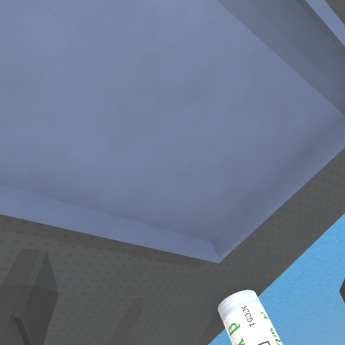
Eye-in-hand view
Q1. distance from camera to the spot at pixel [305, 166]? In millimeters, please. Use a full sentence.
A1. The camera is separated from the spot at pixel [305, 166] by 231 millimeters.

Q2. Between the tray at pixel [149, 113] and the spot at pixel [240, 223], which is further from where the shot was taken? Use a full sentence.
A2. Of the spot at pixel [240, 223] and the tray at pixel [149, 113], the one farther from the camera is the spot at pixel [240, 223].

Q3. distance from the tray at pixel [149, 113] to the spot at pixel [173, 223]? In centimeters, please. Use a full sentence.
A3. A string stretched from the tray at pixel [149, 113] to the spot at pixel [173, 223] would measure 9.3 centimeters.

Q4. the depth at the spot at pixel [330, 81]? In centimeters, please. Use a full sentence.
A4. Relative to the camera, the spot at pixel [330, 81] sits at a depth of 20.0 centimeters.

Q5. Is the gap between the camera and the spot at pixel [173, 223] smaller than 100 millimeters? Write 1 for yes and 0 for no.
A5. 0

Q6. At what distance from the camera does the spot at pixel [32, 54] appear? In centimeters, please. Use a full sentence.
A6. The camera is separated from the spot at pixel [32, 54] by 14.1 centimeters.

